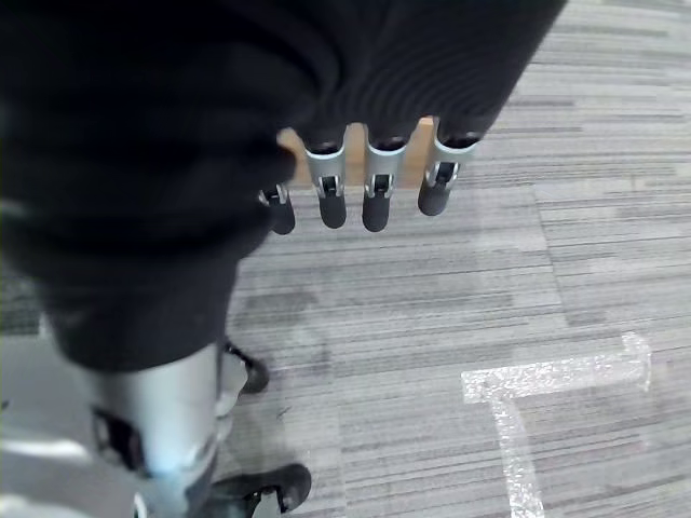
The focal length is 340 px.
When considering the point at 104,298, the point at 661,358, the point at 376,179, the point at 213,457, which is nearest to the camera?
the point at 104,298

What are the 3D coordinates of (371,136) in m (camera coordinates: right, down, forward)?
(0.015, -0.047, 0.115)

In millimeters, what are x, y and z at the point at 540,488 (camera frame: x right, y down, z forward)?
(359, 356, 574)

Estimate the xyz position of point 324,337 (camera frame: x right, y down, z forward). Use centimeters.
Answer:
(-0.6, 10.8, 60.9)

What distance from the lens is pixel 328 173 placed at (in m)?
0.15

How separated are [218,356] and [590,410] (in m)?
0.75

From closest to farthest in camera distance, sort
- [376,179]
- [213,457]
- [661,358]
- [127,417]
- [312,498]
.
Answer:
[127,417]
[213,457]
[376,179]
[312,498]
[661,358]

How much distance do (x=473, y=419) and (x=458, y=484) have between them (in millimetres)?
107

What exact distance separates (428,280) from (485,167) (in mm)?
278

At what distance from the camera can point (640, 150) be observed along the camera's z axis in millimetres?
748

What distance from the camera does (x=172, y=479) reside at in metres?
0.10

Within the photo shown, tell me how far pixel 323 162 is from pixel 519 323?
62.6 cm

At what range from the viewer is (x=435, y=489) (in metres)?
0.57

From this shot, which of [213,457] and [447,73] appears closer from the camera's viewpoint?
[447,73]

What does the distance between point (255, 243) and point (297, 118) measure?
0.03 metres

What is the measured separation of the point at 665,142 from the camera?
75.9 cm

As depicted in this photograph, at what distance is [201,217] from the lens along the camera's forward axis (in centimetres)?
6.1

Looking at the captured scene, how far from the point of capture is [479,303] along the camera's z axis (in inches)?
25.15

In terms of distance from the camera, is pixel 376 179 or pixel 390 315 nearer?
pixel 376 179

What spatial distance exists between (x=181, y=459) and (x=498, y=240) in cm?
69.8

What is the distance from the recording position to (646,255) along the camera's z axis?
0.68 meters

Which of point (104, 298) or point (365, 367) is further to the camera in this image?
point (365, 367)

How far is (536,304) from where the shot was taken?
645 millimetres
